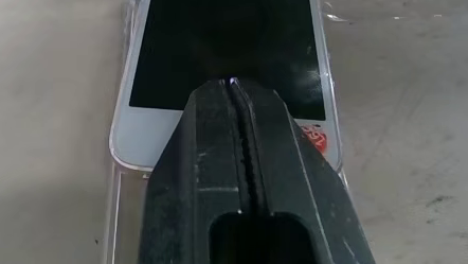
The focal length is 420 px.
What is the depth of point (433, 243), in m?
0.098
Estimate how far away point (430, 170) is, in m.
0.110
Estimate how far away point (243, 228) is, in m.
0.060
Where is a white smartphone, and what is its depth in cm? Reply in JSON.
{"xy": [229, 5], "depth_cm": 12.8}
